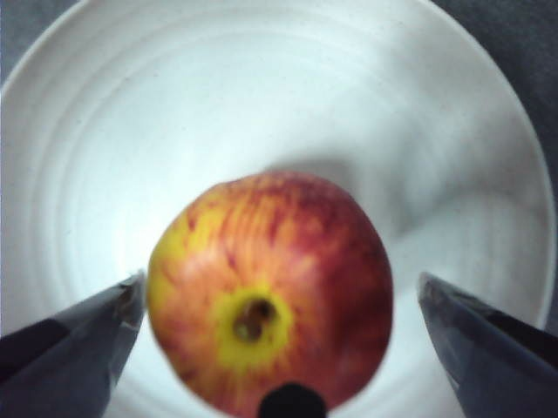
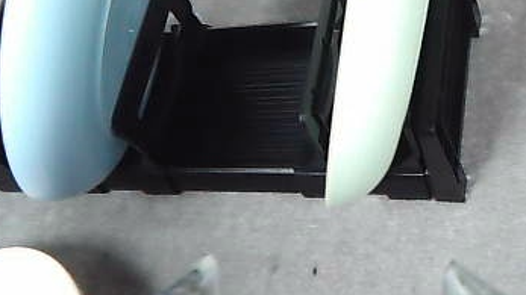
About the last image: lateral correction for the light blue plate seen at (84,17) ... Left
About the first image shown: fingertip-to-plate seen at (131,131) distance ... 3 in
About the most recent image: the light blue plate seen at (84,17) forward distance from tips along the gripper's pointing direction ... 7 in
